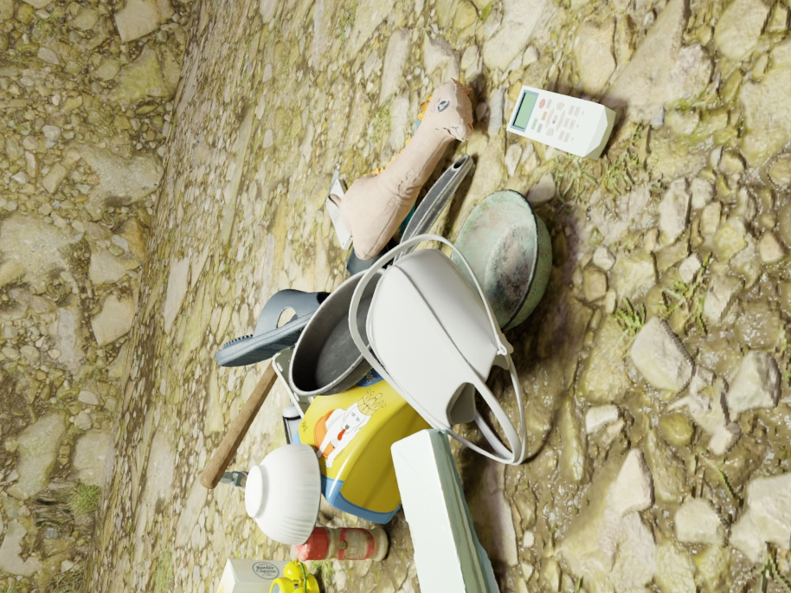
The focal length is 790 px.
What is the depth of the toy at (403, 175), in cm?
103.3
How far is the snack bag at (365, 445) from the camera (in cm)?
96.1
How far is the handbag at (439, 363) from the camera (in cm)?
78.0
